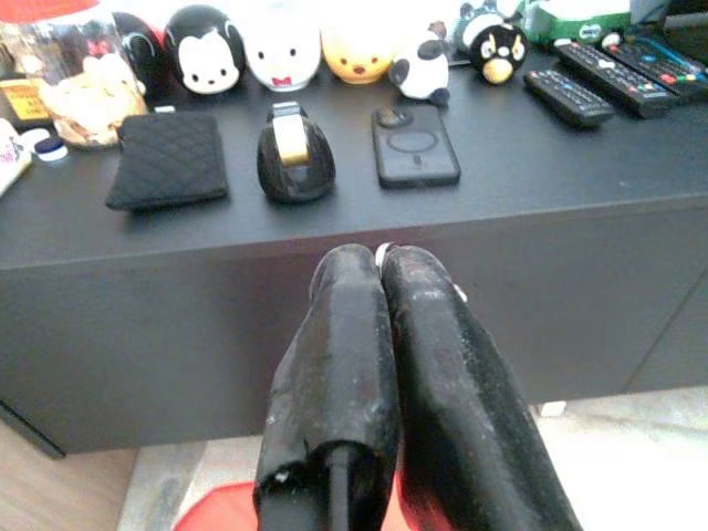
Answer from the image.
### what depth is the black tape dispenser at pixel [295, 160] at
Its depth is about 37.4 cm.

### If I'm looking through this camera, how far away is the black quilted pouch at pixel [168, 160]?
Estimated at 41.7 cm.

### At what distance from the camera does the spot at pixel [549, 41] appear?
It's roughly 61.2 cm from the lens.

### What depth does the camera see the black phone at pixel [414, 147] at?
Maybe 42.7 cm.

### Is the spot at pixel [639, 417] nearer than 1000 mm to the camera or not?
Yes

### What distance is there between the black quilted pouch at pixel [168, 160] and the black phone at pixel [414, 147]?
Roughly 23.4 cm.

